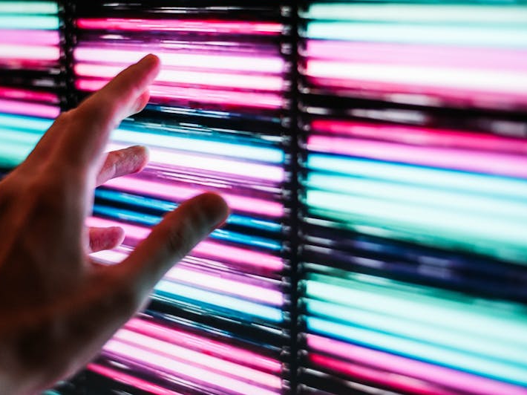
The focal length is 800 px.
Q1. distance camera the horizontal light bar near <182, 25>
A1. Roughly 77.6 cm

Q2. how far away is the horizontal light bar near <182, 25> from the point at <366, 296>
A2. Roughly 30.8 cm

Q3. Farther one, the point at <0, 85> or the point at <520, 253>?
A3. The point at <0, 85>

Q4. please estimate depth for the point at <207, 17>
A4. Roughly 76.4 cm

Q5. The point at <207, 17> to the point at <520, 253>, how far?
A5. Roughly 34.9 cm

